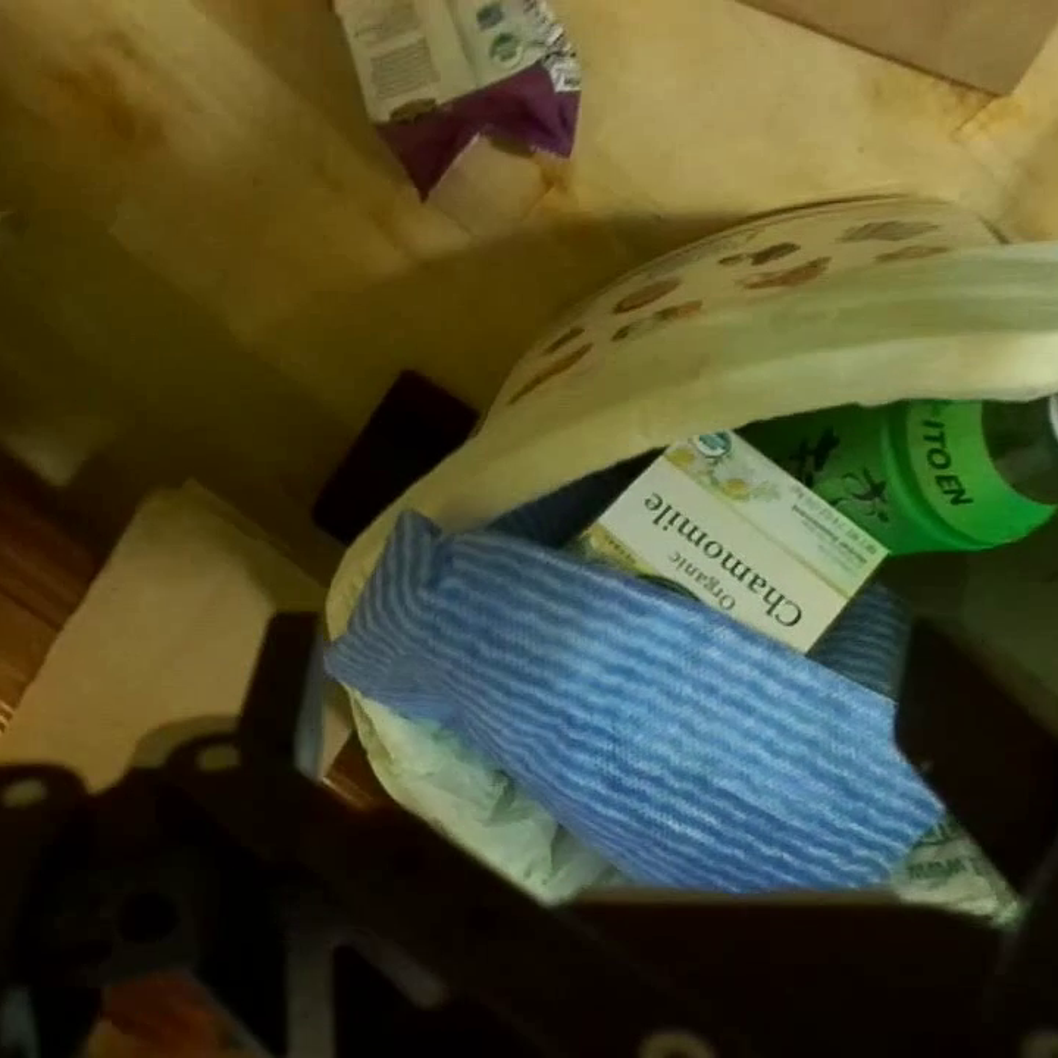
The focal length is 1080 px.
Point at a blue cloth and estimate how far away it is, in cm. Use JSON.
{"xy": [631, 706], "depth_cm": 31.0}
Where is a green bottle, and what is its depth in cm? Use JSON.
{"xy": [954, 479], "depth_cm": 33.0}
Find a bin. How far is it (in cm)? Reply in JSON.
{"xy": [776, 347], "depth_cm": 28.0}
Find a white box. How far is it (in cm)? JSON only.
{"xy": [732, 542], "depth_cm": 36.0}
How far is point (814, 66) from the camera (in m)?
0.420
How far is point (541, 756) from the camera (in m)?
0.321
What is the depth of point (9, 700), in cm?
48.4
